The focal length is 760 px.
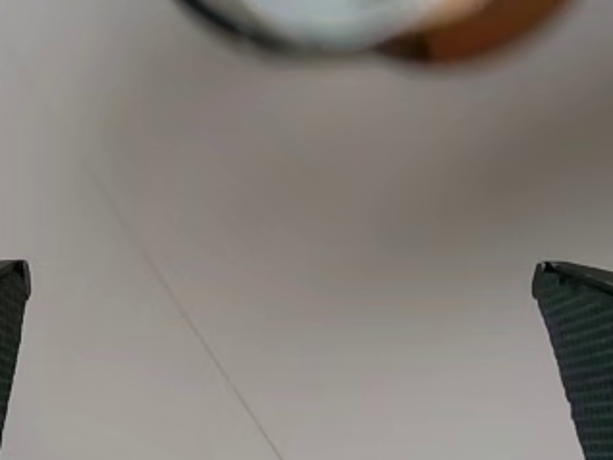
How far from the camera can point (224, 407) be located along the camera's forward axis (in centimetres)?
35.2

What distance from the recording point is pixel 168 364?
1.182ft

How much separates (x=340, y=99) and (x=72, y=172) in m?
0.143

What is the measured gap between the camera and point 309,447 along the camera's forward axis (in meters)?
0.338

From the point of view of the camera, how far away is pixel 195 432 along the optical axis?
36.3 centimetres

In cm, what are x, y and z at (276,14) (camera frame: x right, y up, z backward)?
(-0.8, 5.9, -20.8)

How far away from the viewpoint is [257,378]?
0.342 meters

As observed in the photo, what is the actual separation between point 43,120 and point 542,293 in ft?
0.995

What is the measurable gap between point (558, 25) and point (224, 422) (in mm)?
219

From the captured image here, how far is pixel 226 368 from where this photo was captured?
0.347 m

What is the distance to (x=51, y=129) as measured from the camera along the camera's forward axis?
0.358 meters

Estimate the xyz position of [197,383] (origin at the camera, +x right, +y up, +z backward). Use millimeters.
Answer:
(-52, -73, -355)

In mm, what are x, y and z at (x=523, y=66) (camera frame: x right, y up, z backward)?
(72, 55, -266)

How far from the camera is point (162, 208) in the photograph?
1.116ft

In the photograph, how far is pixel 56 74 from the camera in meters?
0.348
